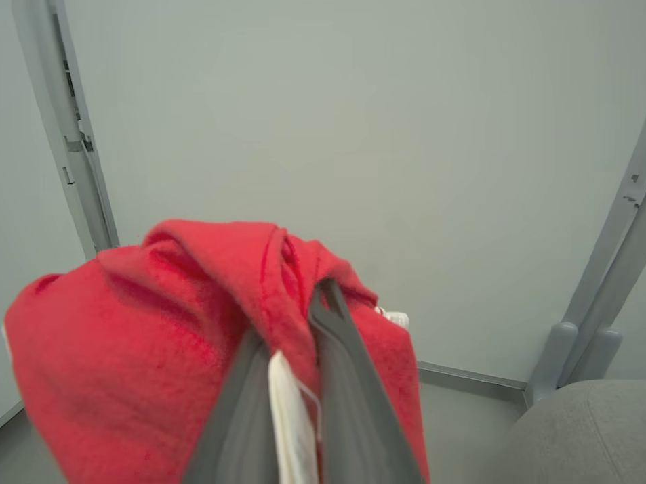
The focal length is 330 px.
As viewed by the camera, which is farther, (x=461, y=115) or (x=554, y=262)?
(x=554, y=262)

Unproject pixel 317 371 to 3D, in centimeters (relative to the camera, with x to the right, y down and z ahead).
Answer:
(-0.1, 2.9, 7.4)

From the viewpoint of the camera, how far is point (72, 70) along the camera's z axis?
1.876ft

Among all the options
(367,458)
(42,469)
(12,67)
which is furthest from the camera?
(42,469)

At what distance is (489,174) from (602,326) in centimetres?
34.0

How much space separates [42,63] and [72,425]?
684 millimetres

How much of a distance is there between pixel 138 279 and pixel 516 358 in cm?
74.4

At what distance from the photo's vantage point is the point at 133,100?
0.60m

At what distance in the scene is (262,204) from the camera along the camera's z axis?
64.3cm

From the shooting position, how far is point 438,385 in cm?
76.3

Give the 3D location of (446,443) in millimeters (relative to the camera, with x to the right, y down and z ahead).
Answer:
(232, 380, 640)

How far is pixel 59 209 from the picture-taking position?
22.64 inches

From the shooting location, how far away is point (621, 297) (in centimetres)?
57.7

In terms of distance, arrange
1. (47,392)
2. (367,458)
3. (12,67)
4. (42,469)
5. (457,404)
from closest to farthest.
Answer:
(367,458) → (47,392) → (12,67) → (42,469) → (457,404)

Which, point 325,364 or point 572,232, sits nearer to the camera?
point 325,364

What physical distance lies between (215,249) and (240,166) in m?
0.56

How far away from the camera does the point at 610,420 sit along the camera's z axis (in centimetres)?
33.0

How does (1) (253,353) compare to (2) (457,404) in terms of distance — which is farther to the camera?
(2) (457,404)

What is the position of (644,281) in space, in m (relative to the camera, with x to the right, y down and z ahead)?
(0.515, 0.064, 0.557)

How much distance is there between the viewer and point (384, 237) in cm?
62.1

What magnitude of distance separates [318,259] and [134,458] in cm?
8.0

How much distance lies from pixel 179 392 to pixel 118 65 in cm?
69.4

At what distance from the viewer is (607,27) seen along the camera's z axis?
438 millimetres
